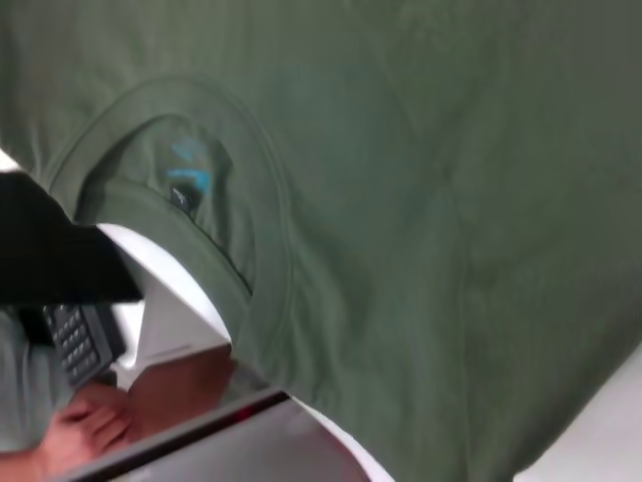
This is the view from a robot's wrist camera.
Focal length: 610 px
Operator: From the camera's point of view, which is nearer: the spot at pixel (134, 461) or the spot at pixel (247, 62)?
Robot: The spot at pixel (247, 62).
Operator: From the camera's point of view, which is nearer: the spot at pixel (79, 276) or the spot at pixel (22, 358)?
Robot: The spot at pixel (79, 276).
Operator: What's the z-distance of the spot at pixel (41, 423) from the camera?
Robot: I'd say 1090 millimeters.
